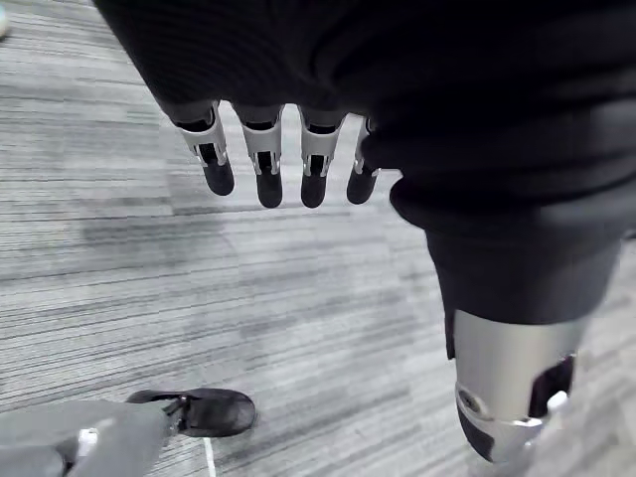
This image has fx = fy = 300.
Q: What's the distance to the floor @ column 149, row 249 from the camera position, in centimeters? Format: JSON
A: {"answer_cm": 52}
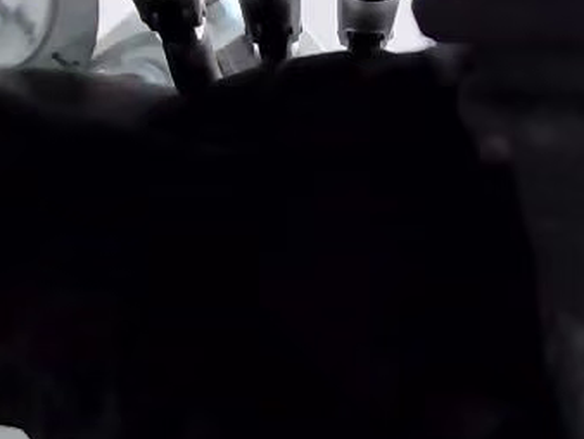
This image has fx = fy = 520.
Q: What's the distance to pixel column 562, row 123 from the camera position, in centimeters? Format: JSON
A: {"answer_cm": 5}
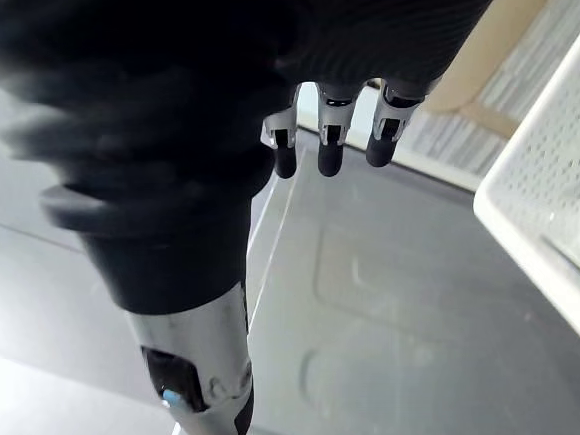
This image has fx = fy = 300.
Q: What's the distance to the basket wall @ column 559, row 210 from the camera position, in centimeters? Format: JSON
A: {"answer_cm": 33}
